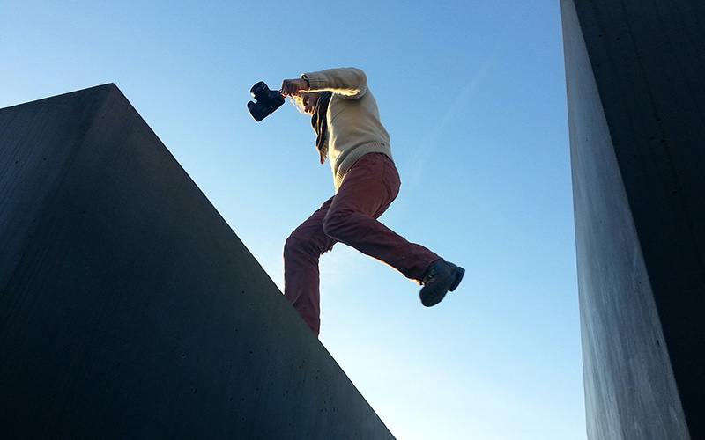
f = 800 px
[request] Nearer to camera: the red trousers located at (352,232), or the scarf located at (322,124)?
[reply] The red trousers.
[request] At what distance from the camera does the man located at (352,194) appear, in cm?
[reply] Approx. 397.8 cm.
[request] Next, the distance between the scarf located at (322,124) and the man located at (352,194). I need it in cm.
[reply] Approx. 78.2 cm.
